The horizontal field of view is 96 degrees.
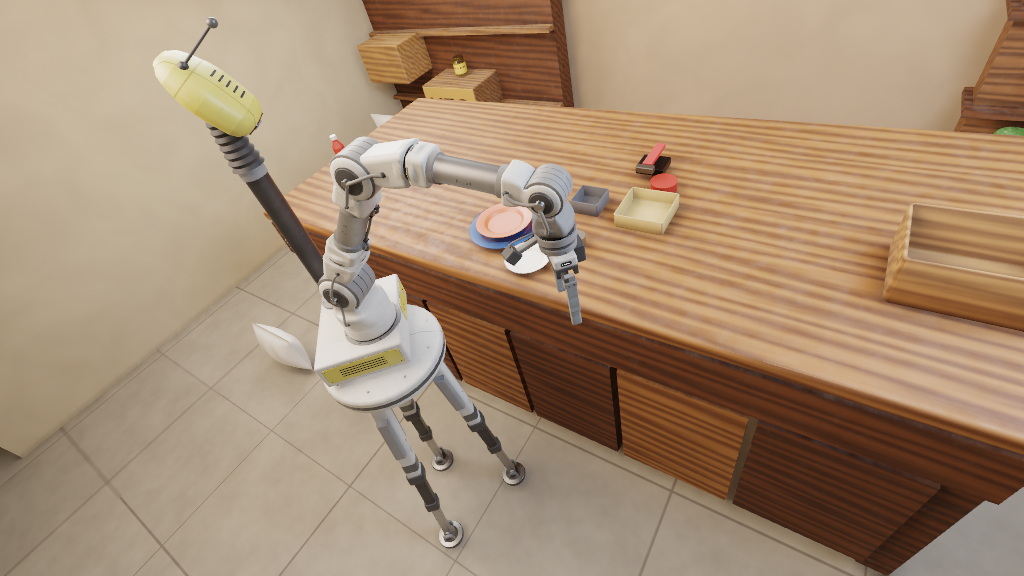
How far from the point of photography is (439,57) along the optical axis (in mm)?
3521

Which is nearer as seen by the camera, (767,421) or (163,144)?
(767,421)

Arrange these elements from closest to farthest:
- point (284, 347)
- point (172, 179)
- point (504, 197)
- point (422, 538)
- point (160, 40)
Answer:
point (504, 197), point (422, 538), point (284, 347), point (160, 40), point (172, 179)

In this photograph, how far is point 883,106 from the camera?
246.5 cm

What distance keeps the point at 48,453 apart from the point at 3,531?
1.342 feet

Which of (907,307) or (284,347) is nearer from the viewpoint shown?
(907,307)

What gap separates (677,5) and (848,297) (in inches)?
87.55

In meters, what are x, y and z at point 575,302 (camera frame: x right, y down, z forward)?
(0.108, 0.025, 0.795)

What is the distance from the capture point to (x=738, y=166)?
1610mm

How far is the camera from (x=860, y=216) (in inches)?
52.29

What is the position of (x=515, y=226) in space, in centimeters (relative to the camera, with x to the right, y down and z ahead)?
(1.2, -21.0, 158.5)

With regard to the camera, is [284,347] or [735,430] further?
[284,347]

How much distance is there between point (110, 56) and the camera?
2437 millimetres

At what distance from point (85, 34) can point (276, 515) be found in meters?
2.543

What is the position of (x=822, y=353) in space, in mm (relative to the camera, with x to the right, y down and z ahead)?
(705, 149, 1057)

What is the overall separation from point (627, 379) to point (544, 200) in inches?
35.22

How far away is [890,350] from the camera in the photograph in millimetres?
1028

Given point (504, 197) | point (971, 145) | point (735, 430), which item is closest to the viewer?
point (504, 197)

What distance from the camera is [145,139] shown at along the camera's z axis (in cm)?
264.8

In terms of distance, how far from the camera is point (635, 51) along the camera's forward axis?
2951 mm

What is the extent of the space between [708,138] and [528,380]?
115.3 cm

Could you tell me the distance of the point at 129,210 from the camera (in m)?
2.669

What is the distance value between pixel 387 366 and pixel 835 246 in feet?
4.064
